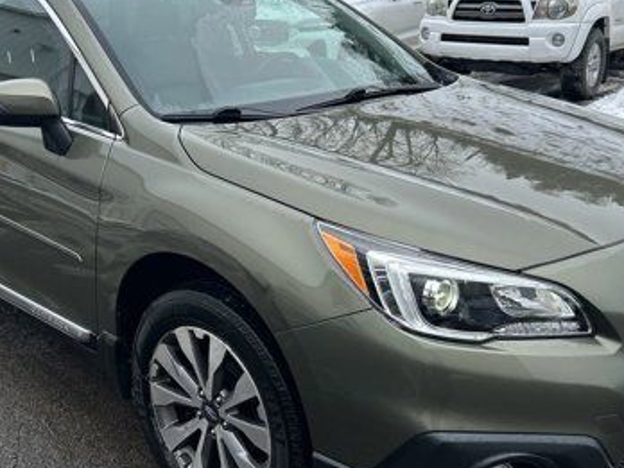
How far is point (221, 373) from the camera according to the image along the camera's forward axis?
2.80 metres

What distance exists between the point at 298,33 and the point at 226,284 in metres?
1.49

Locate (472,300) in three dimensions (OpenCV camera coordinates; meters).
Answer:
(0.40, 0.17, 2.40)

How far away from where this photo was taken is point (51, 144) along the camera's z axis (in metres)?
3.19

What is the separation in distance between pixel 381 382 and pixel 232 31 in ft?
5.75

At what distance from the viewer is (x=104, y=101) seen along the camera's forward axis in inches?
124

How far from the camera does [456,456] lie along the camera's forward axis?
2362 mm

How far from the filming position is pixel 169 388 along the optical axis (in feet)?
9.90

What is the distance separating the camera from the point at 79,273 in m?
3.18

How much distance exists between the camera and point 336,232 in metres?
2.51

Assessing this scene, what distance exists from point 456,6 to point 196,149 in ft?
29.4

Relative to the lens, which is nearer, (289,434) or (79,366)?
(289,434)

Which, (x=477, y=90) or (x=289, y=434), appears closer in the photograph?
(x=289, y=434)

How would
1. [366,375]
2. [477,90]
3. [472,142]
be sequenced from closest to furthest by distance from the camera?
[366,375], [472,142], [477,90]

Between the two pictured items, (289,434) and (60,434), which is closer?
(289,434)

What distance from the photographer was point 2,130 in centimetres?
344

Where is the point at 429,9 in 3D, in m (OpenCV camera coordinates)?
(1.46, -2.80, 11.59)

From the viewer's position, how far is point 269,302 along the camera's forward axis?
2.55 m

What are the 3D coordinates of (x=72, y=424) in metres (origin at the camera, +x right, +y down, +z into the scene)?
(-0.94, 0.74, 3.60)

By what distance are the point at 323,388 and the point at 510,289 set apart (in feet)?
1.80

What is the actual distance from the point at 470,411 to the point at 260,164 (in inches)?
36.8

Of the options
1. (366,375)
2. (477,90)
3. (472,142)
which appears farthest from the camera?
(477,90)

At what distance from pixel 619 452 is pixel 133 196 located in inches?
62.5
